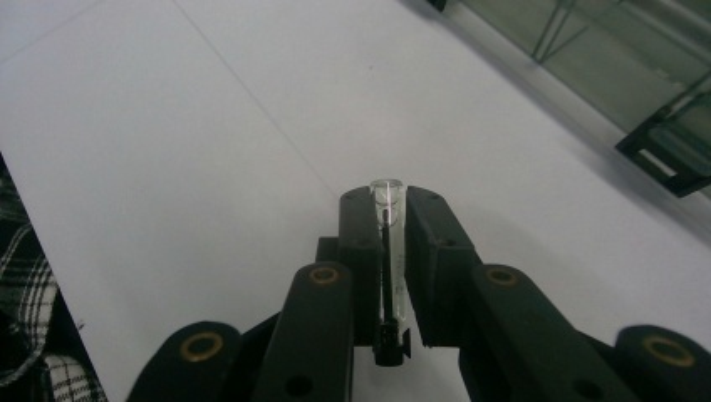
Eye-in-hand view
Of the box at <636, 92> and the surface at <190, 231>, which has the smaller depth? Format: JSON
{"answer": "box at <636, 92>"}
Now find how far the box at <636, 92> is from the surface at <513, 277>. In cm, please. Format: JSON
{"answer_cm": 9.5}
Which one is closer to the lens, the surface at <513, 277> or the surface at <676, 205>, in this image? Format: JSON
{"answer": "surface at <513, 277>"}
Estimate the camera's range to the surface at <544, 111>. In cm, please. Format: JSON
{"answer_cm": 14.6}
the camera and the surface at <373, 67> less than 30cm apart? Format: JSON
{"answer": true}
